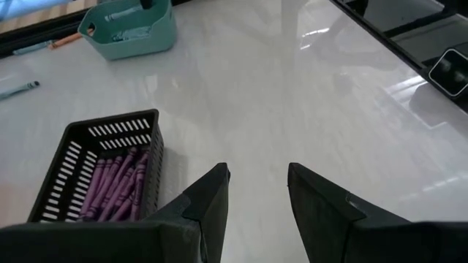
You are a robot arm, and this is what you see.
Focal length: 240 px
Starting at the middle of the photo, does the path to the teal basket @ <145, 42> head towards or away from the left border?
Towards.

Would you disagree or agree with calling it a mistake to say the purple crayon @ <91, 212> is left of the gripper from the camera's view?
Disagree.

